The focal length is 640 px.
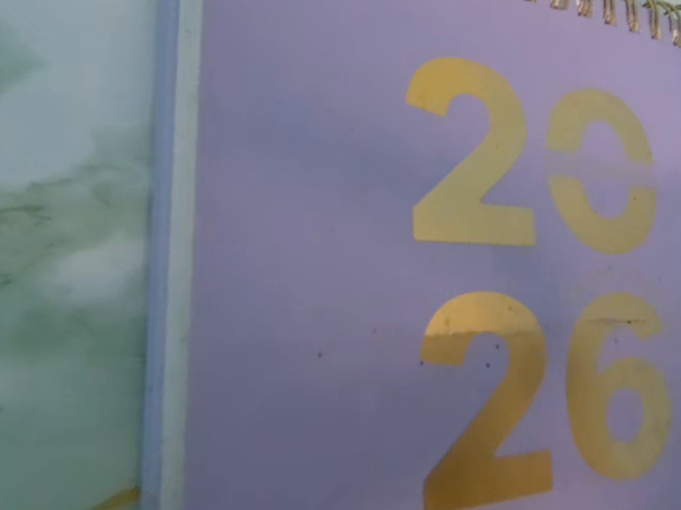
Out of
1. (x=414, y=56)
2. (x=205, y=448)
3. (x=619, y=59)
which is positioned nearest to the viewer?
(x=205, y=448)

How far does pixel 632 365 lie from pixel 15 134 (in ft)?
0.42

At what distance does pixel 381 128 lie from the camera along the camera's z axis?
11.9 centimetres

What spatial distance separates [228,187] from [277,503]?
0.155 feet

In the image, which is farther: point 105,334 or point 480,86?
point 480,86

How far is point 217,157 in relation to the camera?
0.353 feet

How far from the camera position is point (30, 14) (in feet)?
0.36

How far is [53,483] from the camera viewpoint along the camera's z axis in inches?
4.17

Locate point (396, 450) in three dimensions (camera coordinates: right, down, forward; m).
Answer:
(0.011, 0.031, 0.113)

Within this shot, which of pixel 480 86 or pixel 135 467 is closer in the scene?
pixel 135 467

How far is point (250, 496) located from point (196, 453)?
0.01m

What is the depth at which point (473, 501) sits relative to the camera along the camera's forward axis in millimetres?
118

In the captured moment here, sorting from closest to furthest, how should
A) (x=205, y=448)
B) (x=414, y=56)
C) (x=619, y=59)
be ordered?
(x=205, y=448), (x=414, y=56), (x=619, y=59)

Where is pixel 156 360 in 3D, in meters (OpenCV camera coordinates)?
(-0.028, 0.015, 0.107)

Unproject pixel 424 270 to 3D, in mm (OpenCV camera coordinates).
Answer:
(17, 2, 119)

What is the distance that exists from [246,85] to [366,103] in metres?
0.02

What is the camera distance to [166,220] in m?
0.11

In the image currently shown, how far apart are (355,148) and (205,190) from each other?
2.8 centimetres

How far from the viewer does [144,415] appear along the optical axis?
0.11 meters

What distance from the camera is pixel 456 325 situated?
0.394ft

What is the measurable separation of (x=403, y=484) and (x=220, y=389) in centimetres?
3.6

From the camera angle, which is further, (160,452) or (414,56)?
(414,56)

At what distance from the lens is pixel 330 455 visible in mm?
109
